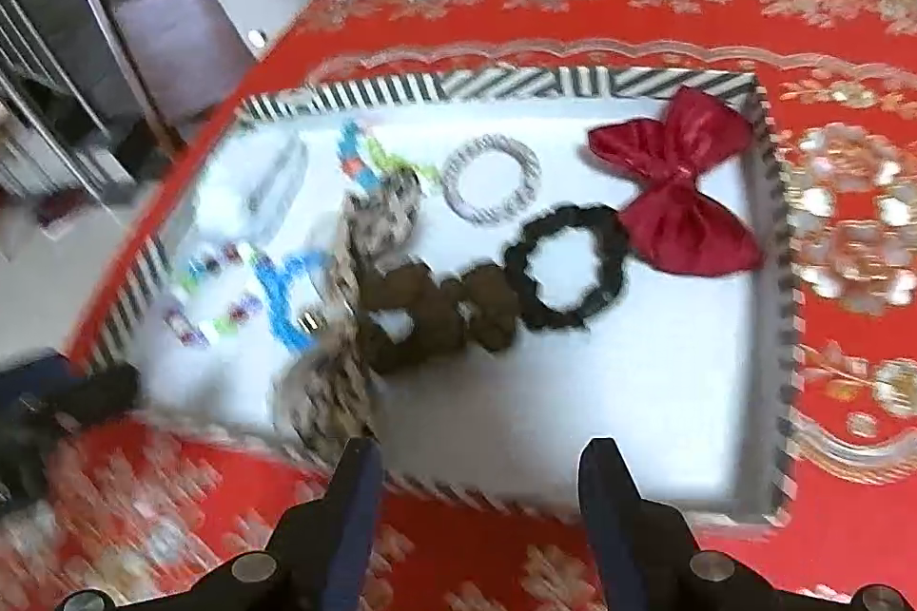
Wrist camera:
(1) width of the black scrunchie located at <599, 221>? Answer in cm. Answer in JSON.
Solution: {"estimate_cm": 5.5}
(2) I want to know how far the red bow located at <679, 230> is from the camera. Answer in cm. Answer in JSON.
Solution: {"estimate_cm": 24.5}
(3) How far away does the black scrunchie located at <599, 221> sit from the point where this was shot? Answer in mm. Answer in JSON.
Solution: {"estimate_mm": 267}
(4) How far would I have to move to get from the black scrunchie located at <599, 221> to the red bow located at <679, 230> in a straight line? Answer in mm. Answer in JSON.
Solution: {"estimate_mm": 39}
